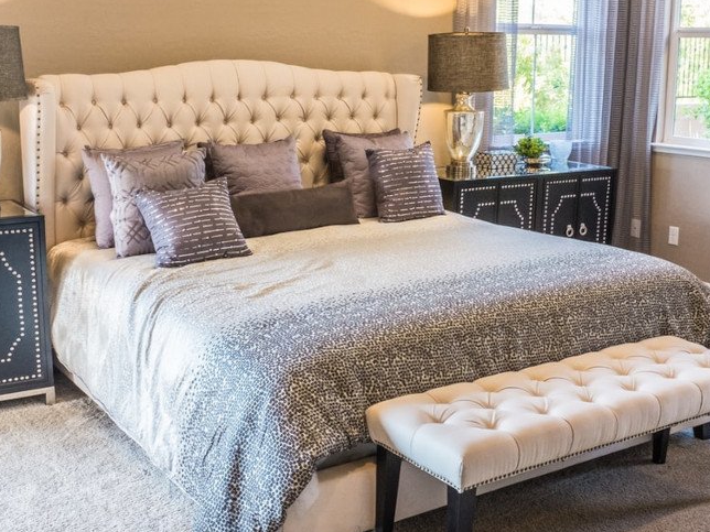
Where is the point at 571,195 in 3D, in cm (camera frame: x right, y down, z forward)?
(119, -39, 529)

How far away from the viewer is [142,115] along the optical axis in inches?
162

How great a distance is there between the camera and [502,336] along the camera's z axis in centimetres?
295

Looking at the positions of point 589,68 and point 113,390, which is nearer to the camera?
point 113,390

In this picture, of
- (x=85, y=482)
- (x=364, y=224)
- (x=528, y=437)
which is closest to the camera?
(x=528, y=437)

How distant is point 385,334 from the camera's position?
2.75 metres

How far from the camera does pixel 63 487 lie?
10.1 ft

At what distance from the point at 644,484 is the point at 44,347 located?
228cm

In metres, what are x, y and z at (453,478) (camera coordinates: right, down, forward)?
(0.24, 0.51, 2.30)

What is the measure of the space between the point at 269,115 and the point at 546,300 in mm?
1905

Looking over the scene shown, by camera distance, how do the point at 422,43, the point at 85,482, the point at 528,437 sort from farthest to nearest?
1. the point at 422,43
2. the point at 85,482
3. the point at 528,437

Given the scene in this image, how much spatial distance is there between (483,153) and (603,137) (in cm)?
95

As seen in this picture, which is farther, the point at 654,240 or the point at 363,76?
the point at 654,240

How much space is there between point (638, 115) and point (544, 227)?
3.36 ft

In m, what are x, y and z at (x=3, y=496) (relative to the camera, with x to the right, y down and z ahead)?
(-1.11, 0.73, 3.01)

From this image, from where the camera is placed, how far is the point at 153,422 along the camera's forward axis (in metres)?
3.01

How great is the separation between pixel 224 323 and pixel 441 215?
1.92 metres

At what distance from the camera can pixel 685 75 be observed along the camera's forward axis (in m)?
5.56

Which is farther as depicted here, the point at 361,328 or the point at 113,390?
the point at 113,390

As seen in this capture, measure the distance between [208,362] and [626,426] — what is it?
3.83 ft

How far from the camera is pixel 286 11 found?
15.3 feet

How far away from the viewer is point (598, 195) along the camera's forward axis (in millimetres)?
5395

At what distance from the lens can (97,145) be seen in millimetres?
4028
